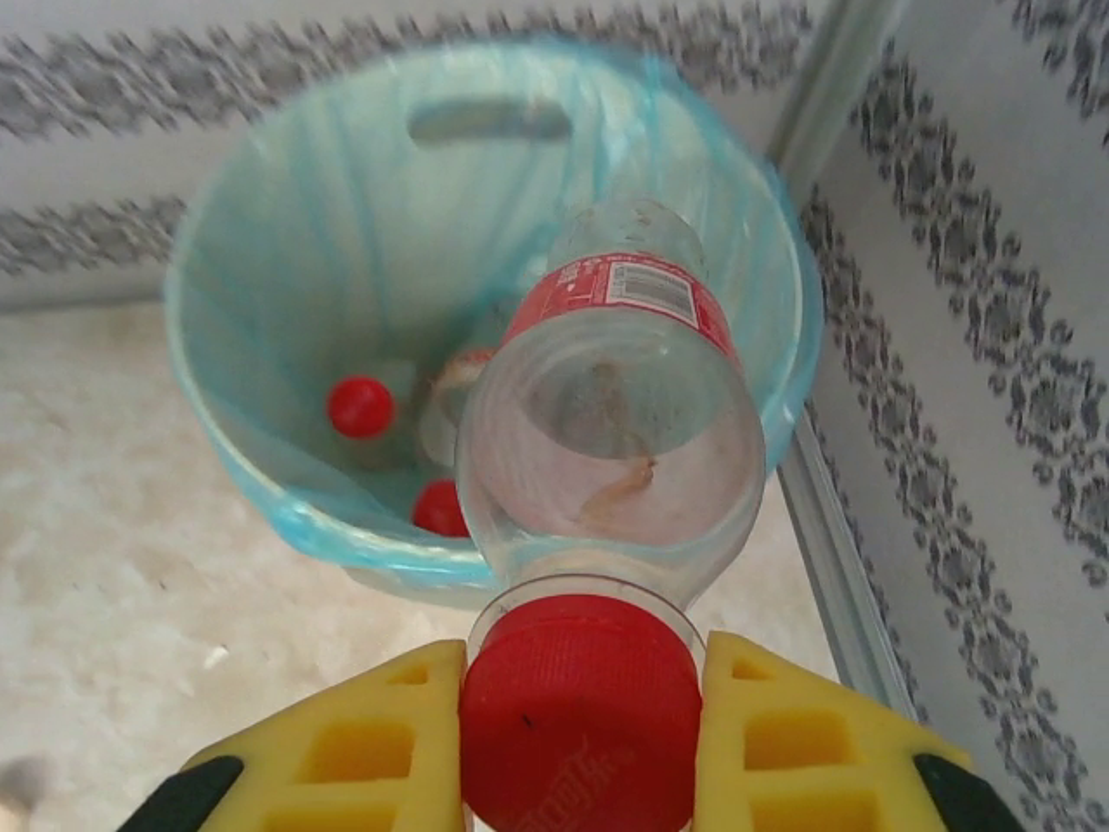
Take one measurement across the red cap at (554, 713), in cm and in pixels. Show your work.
Actual size ≈ 2.6 cm
Edge pixels: (460, 713), (699, 713)
Apparent size = 699 - 460 = 239 px
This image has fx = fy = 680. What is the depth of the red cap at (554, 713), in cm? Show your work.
Distance = focal length × actual size / apparent size = 680 × 2.6 / 239 = 7.4 cm
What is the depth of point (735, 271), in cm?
33.4
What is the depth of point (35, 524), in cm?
52.0
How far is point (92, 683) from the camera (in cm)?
47.3
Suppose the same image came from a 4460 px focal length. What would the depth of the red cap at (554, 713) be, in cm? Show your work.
Distance = focal length × actual size / apparent size = 4460 × 2.6 / 239 = 48.5 cm
